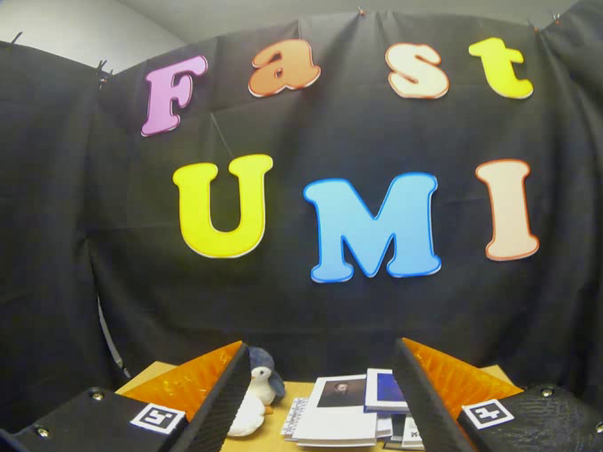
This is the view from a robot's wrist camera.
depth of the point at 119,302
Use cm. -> approx. 99.0 cm
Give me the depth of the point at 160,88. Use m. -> approx. 0.966 m
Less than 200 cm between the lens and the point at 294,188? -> yes
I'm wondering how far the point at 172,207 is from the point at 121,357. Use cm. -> approx. 86.3 cm
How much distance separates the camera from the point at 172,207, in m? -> approx. 0.916 m
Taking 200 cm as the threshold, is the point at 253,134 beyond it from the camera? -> no
